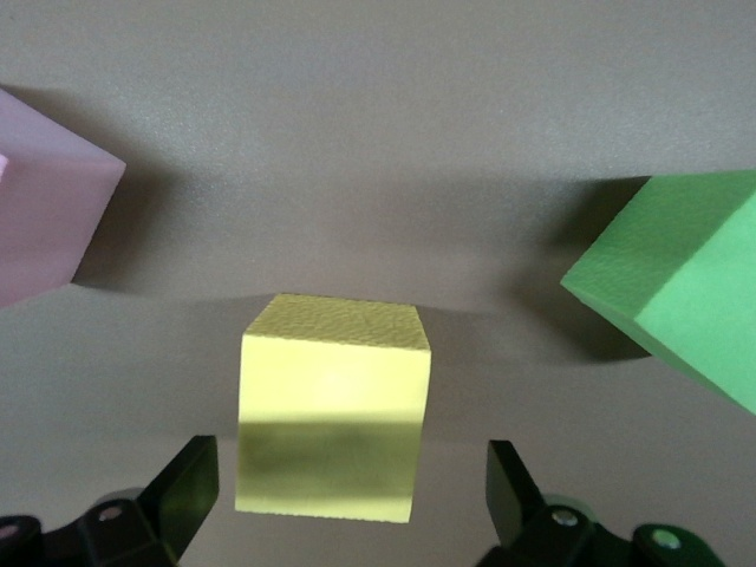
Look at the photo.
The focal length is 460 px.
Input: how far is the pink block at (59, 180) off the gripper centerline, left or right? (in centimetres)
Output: 9.4 left
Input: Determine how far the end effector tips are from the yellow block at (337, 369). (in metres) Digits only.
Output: 0.043
